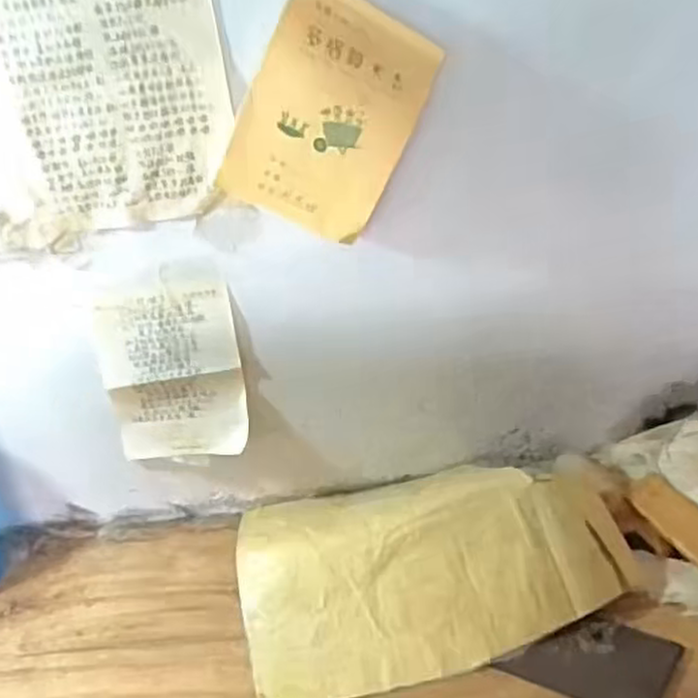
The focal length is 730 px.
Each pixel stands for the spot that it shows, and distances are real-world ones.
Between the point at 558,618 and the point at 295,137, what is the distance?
0.482m

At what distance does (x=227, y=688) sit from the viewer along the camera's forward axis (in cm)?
64.2

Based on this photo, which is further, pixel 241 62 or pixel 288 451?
pixel 288 451

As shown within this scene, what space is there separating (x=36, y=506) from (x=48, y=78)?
0.473 metres

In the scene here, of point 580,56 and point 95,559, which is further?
point 95,559

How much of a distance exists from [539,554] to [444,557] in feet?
0.292

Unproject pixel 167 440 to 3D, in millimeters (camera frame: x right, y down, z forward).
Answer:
(-193, 97, 778)

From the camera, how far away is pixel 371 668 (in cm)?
65.0

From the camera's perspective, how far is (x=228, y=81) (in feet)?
2.005

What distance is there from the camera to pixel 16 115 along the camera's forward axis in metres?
0.599

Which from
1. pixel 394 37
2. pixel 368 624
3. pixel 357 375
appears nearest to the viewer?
pixel 394 37

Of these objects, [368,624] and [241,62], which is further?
[368,624]

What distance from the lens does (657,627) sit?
2.181 feet

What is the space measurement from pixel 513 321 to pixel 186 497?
40.7 centimetres

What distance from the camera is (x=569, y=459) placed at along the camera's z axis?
2.672 feet

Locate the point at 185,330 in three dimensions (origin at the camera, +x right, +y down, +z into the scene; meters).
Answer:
(-0.161, -0.018, 0.721)

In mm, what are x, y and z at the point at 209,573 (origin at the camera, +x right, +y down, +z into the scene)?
(-146, 235, 757)

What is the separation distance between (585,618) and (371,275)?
37.7 cm

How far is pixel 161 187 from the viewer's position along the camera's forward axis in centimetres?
64.8

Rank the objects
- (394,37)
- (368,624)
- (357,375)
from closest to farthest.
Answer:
(394,37) → (368,624) → (357,375)

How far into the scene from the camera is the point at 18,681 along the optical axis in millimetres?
656

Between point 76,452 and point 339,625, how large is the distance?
1.170 ft

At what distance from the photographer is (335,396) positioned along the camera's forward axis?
0.786 meters
